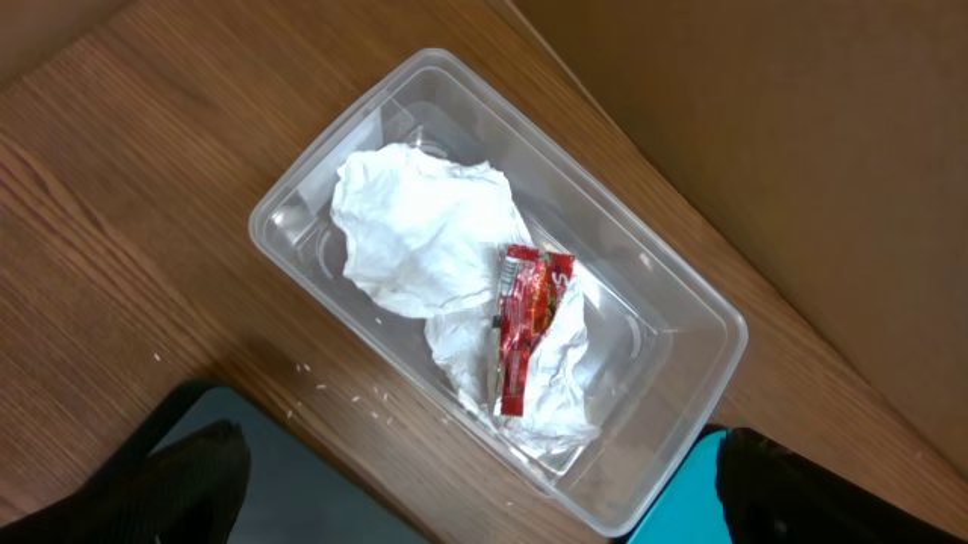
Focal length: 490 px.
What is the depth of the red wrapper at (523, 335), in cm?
39.3
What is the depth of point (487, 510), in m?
0.402
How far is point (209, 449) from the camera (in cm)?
8.2
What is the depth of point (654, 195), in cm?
48.6
